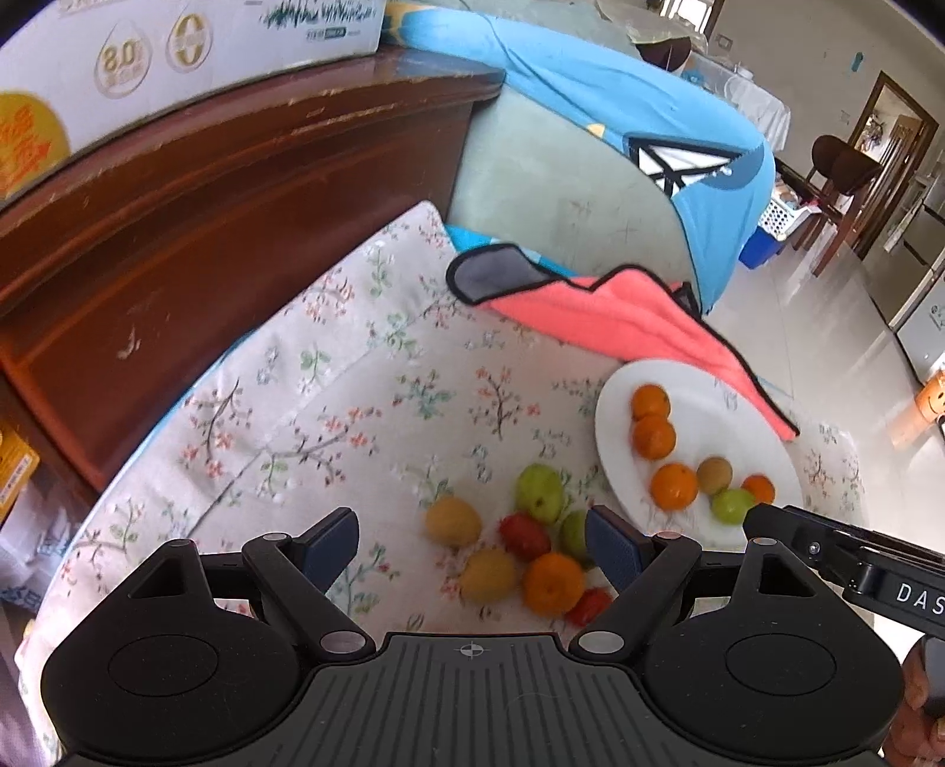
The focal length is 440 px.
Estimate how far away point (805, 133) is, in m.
2.520
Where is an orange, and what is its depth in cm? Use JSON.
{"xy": [553, 584], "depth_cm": 20.7}
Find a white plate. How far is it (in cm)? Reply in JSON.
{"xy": [713, 419], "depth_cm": 34.9}
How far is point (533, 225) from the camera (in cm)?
45.7
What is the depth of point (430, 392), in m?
0.300
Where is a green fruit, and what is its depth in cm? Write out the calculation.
Pixel: (539, 491)
Endpoints: (518, 479), (563, 504)
Span in the image = sqrt((563 - 518)^2 + (504 - 479)^2) = 51 px
Actual span: about 3.0 cm
Depth = focal length * actual span / span in the image = 440 * 3.0 / 51 = 25.9 cm
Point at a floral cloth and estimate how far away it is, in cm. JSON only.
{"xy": [378, 397], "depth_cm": 28.7}
